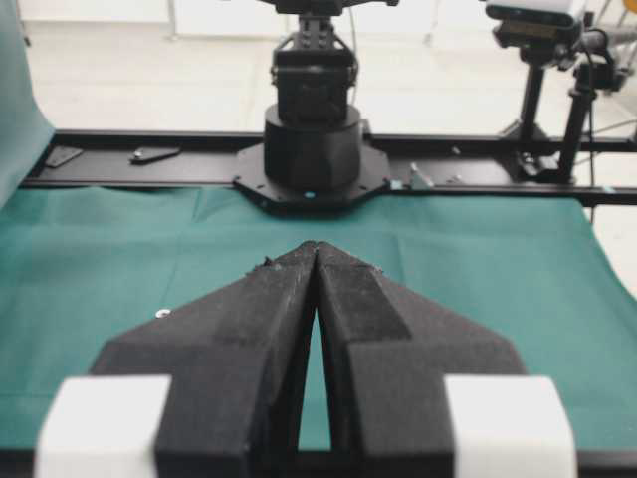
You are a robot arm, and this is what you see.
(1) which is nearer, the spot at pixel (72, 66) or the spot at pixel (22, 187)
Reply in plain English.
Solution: The spot at pixel (22, 187), I think.
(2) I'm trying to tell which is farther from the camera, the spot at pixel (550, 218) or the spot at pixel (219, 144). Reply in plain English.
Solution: The spot at pixel (219, 144) lies farther out.
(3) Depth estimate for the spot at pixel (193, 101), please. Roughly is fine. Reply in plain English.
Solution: It's roughly 3.11 m from the lens.
